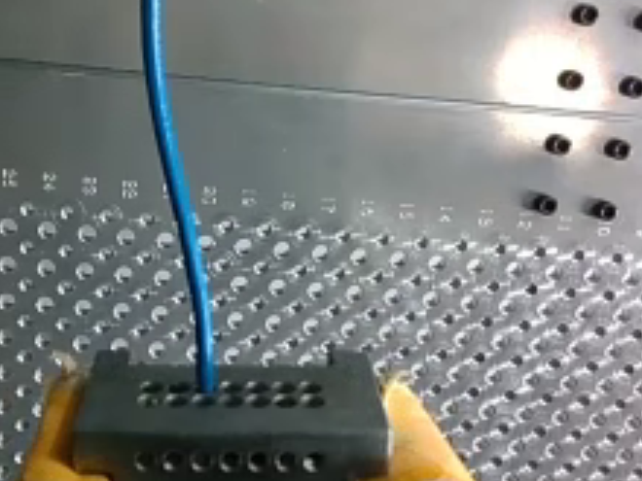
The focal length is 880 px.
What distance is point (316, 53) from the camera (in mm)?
426

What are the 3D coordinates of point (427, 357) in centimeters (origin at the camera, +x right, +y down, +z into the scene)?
(5.6, 6.2, 47.3)

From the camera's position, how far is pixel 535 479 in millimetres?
500

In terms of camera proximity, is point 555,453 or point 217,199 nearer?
point 217,199

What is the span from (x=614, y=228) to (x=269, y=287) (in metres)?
0.18

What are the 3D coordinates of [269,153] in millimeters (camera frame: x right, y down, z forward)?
(-25, -43, 435)

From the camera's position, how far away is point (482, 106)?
1.455 ft

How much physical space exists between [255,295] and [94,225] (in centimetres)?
9.0

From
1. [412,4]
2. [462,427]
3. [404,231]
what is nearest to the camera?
[412,4]

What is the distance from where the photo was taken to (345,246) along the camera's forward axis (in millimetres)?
452

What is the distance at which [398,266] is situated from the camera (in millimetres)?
458

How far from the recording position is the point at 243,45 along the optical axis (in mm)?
420

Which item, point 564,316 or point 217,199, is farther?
point 564,316

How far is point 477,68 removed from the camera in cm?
43.7

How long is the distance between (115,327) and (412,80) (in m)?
0.19

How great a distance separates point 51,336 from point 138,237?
0.235 feet

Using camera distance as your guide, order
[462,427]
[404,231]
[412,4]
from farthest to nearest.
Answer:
[462,427] → [404,231] → [412,4]

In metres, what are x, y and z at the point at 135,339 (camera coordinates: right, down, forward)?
(-0.097, 0.052, 0.451)

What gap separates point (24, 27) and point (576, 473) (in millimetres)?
373

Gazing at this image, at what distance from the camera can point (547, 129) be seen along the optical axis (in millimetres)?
449

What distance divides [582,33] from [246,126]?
16.3 centimetres

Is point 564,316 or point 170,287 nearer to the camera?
point 170,287

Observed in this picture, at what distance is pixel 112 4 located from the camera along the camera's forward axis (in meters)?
0.41
